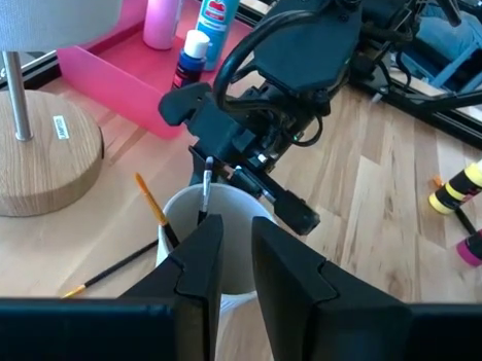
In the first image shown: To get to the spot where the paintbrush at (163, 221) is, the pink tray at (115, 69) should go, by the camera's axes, 8 centimetres right, 15 centimetres down and 17 centimetres back.
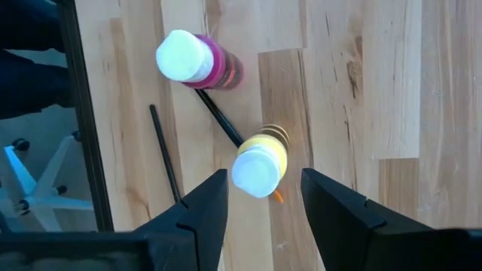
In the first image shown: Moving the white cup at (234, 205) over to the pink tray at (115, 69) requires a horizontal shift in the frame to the left.
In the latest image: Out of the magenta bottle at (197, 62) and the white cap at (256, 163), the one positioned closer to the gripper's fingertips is the white cap.
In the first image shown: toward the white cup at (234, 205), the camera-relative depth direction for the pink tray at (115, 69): closer
